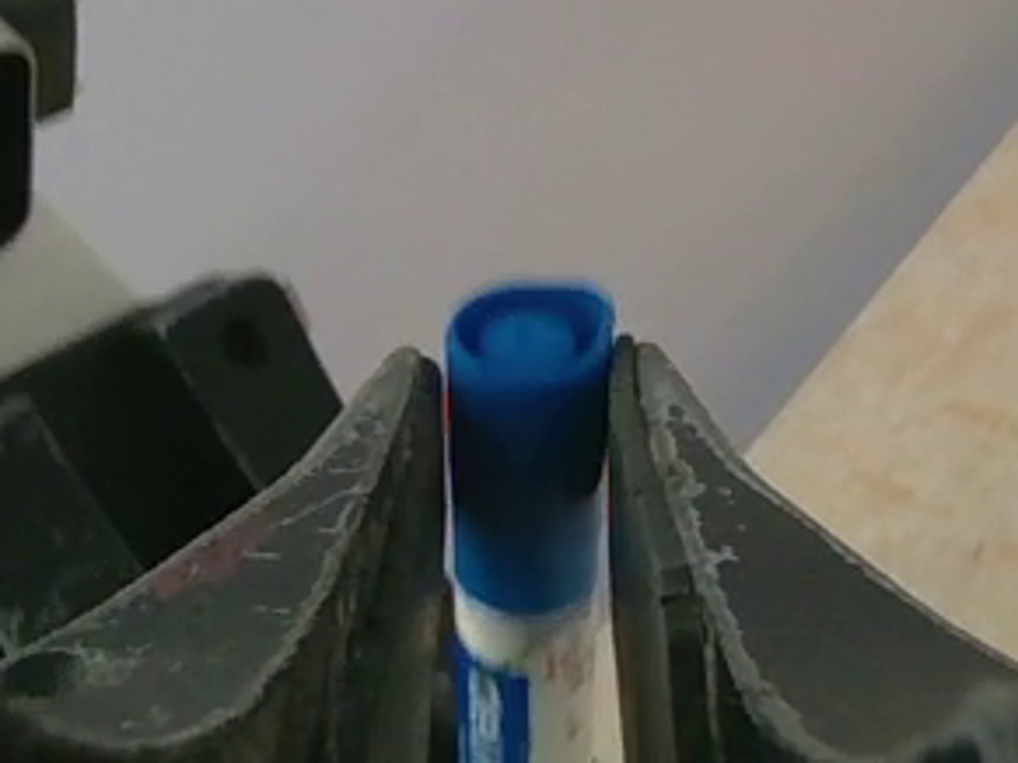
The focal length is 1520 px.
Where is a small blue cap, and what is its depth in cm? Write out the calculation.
Position in the image: (533, 330)
Endpoints: (531, 285), (531, 614)
Size in pixels = 614 - 285 = 329 px
True size: about 3.2 cm
Distance from the camera = focal length * true size / size in pixels = 1520 * 3.2 / 329 = 14.8 cm
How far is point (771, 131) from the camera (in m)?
0.887
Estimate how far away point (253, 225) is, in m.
0.793
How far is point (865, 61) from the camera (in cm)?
90.5
